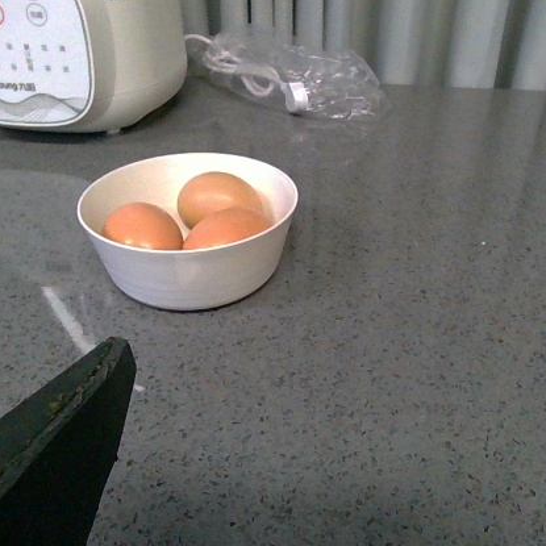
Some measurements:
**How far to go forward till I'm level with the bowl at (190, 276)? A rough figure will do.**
~0.13 metres.

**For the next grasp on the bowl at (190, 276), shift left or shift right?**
Left.

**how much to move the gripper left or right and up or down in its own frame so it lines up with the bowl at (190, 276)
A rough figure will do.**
0.06 metres to the left, 0.07 metres down.

